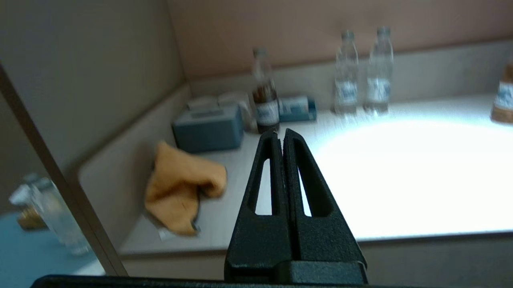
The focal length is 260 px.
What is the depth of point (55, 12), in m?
0.35
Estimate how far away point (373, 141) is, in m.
0.62
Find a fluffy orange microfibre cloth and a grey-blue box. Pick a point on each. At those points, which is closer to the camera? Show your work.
Fluffy orange microfibre cloth: at (187, 175), depth ~ 47.2 cm
Grey-blue box: at (207, 130), depth ~ 64.5 cm
Compare the depths: 47.2 < 64.5
Closer: fluffy orange microfibre cloth
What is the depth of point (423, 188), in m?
0.45
